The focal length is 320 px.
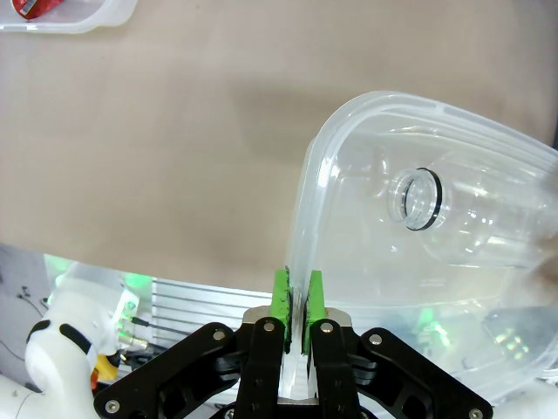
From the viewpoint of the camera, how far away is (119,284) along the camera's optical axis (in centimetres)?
53.0

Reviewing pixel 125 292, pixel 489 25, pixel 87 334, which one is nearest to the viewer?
pixel 489 25

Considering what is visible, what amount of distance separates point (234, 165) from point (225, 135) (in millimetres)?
36

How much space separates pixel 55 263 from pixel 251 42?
52.5 centimetres

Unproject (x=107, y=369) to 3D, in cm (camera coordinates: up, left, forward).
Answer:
(-35.4, 39.1, 58.7)

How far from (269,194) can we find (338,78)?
157 millimetres

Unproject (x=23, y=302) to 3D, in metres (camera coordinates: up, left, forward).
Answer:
(-0.489, 1.415, 1.296)

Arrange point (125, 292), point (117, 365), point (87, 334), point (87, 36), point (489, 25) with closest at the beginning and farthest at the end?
1. point (87, 36)
2. point (489, 25)
3. point (87, 334)
4. point (125, 292)
5. point (117, 365)

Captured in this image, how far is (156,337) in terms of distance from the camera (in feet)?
1.95

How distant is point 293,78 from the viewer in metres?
0.33

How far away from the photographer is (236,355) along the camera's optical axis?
10.3cm

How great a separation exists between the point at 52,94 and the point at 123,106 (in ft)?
0.34

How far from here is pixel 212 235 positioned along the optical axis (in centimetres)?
38.6

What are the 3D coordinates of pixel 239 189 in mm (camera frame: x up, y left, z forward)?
(28, 46, 368)

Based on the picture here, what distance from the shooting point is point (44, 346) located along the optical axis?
32.8cm

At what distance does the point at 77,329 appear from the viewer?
0.39 metres

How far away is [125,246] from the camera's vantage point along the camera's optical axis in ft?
1.24

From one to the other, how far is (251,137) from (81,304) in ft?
1.25

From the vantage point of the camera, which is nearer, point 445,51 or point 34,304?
point 445,51

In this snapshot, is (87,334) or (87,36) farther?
(87,334)

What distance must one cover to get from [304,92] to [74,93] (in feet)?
0.89

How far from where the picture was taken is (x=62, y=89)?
0.967 ft

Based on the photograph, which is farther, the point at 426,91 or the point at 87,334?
the point at 87,334
